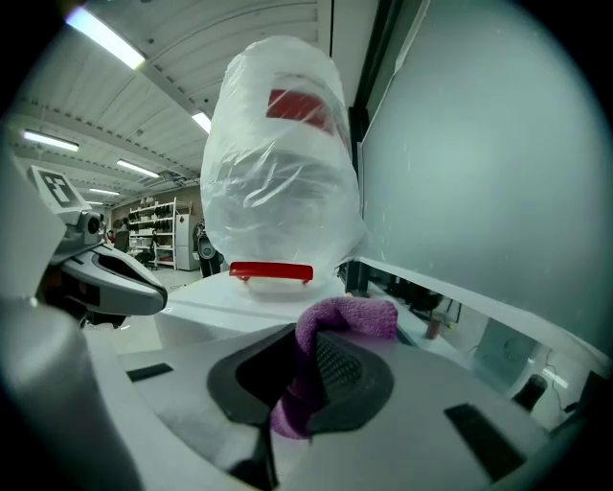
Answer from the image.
**Question:** How far does the camera sit from the cloth near 306,338? Round it. Write numbers in words.
**Answer:** Nine centimetres.

**Question:** Pixel 181,257 and pixel 270,142: which is further from the camera?
**Answer:** Pixel 181,257.

**Question:** hey which is further back, pixel 414,291 or pixel 303,181
**Answer:** Pixel 414,291.

